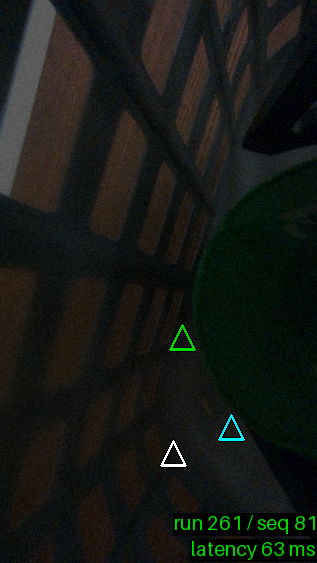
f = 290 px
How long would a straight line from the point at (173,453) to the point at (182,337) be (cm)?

about 5.8 cm

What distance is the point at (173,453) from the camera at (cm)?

about 14.3 cm

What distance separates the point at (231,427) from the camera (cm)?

about 14.4 cm

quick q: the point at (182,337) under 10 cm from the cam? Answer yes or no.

no

